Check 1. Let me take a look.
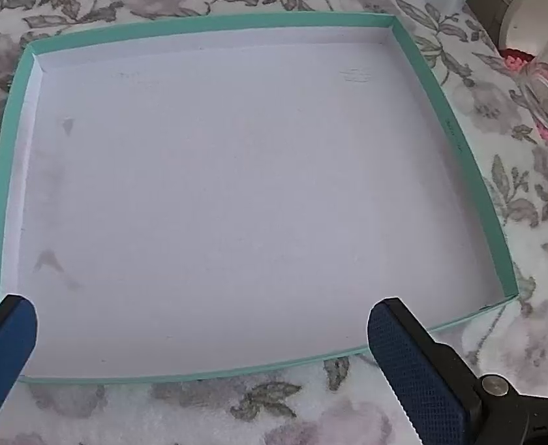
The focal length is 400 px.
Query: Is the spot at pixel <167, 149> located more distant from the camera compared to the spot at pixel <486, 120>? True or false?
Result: False.
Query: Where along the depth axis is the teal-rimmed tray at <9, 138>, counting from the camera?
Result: 20.7 cm.
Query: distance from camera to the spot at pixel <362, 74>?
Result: 29.3 cm.
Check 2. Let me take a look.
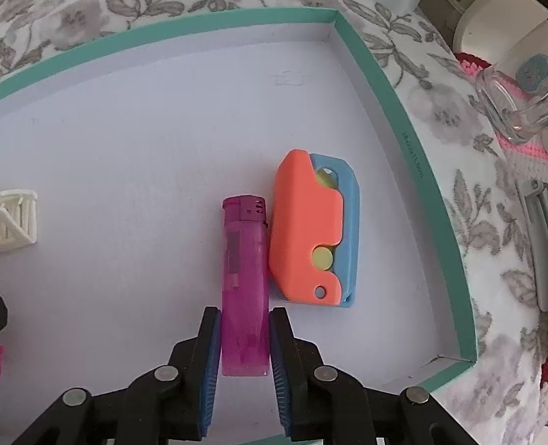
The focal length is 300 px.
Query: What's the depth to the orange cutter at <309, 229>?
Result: 13.0 cm.
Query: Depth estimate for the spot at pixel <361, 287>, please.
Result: 14.9 cm.
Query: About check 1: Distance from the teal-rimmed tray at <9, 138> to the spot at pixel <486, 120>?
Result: 36.0 cm.
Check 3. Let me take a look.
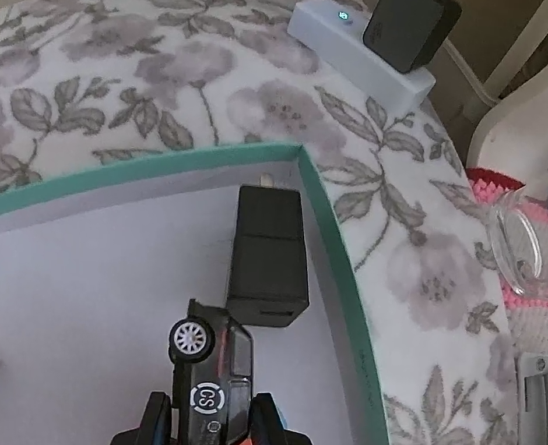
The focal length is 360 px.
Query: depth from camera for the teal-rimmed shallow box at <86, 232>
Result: 16.5 cm.
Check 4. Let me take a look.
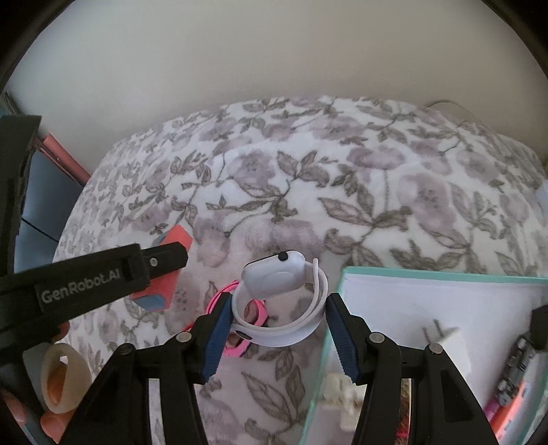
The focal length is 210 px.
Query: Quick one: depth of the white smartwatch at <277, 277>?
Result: 12.4 cm.
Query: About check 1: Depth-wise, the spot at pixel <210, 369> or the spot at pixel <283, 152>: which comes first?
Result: The spot at pixel <210, 369>.
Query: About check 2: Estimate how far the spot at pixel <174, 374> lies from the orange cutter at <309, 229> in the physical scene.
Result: 8.2 cm.
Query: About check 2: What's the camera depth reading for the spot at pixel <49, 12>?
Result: 18.4 cm.
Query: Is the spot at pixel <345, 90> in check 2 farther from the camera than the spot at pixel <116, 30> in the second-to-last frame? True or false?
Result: False.
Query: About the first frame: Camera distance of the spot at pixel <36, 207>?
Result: 21.6 cm.
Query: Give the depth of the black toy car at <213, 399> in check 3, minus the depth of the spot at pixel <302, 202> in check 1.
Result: -14.9 cm.
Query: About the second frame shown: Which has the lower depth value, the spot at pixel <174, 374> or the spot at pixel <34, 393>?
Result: The spot at pixel <174, 374>.
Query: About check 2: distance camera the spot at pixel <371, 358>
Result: 14.0 cm.
